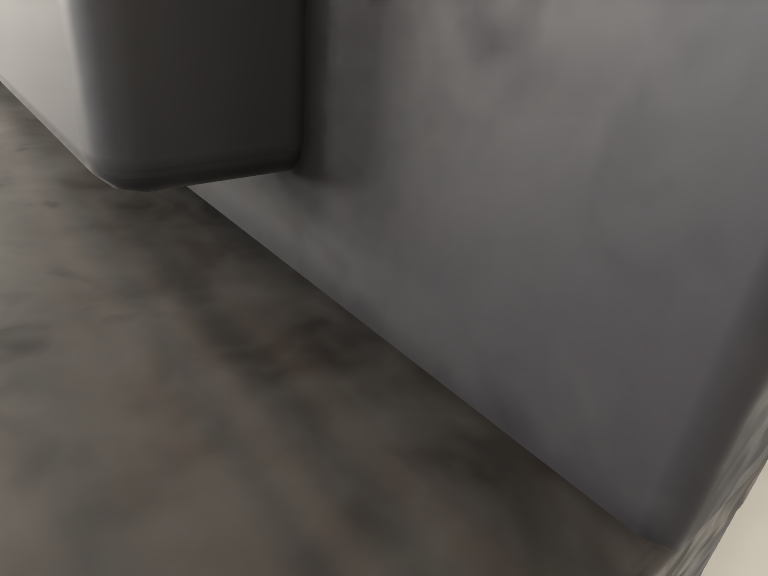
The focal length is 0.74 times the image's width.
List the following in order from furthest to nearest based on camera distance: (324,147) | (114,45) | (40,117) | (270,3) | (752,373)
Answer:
(40,117) > (324,147) > (270,3) > (114,45) > (752,373)

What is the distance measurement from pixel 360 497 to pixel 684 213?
0.109 metres

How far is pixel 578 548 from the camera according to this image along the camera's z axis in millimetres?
151

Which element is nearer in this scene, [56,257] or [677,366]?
[677,366]

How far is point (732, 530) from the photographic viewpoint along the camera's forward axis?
45.3cm

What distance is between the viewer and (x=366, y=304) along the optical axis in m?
0.232

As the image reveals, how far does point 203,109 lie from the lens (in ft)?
0.675

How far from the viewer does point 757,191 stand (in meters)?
0.113

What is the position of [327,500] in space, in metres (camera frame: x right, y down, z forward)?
(-0.015, 0.058, 0.158)

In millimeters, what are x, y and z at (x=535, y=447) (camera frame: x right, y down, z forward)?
(47, 49, 178)

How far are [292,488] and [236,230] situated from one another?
17.6cm

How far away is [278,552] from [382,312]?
102 millimetres

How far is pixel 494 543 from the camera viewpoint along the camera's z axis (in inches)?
5.92

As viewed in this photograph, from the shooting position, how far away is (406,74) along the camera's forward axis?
18.1 centimetres

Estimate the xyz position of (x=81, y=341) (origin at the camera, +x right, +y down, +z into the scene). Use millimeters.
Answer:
(-110, 19, 210)

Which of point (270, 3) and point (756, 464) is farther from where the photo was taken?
point (270, 3)

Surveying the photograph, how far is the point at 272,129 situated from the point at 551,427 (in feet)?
0.492

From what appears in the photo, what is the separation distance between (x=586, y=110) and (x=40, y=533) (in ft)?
0.549

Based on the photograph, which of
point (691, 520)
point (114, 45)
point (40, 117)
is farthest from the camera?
point (40, 117)

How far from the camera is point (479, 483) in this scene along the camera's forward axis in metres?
0.168

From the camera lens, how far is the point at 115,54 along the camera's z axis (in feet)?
0.598

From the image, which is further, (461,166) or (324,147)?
(324,147)

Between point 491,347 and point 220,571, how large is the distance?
98 millimetres
